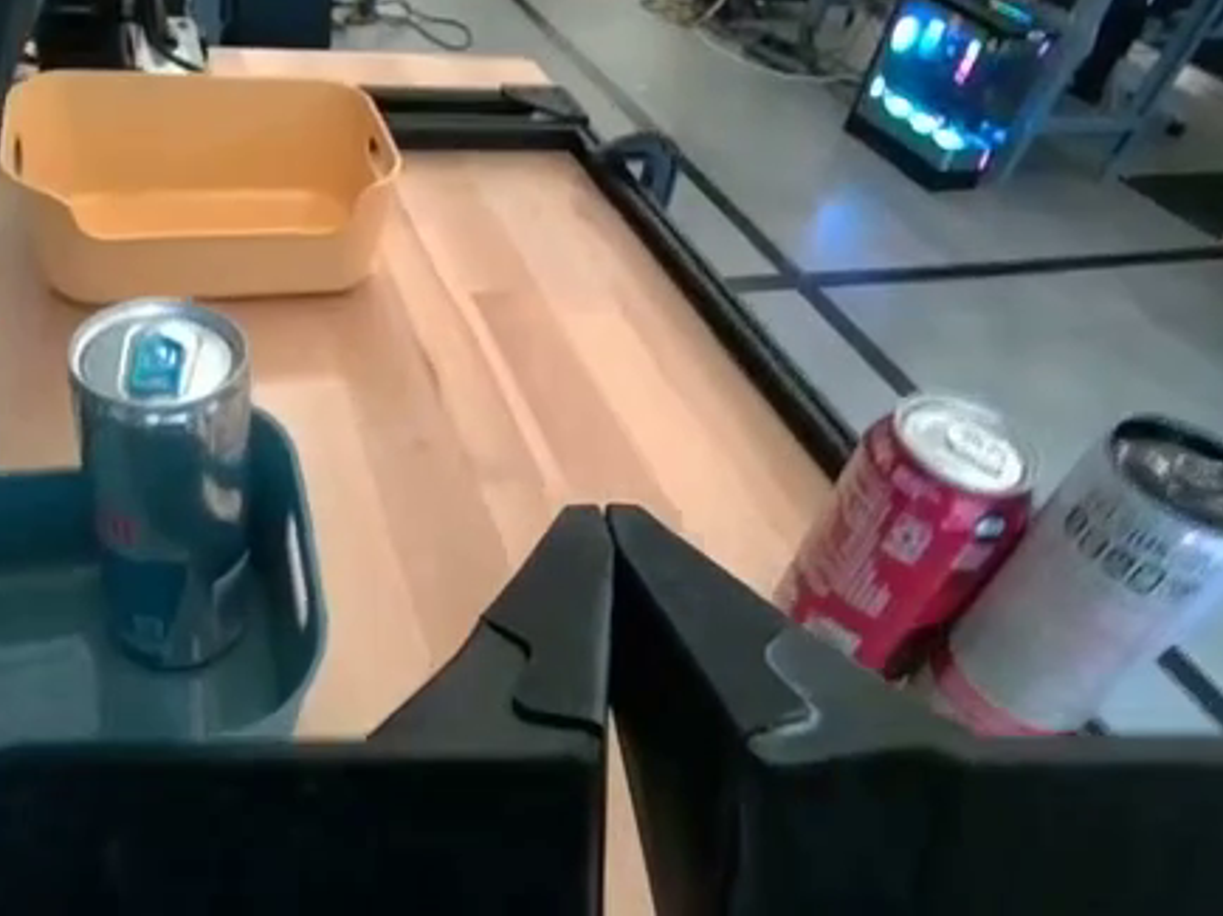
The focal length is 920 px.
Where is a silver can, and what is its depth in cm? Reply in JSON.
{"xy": [159, 356], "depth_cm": 27.6}
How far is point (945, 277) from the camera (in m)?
2.589
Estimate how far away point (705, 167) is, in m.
2.868
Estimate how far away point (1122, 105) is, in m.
3.418
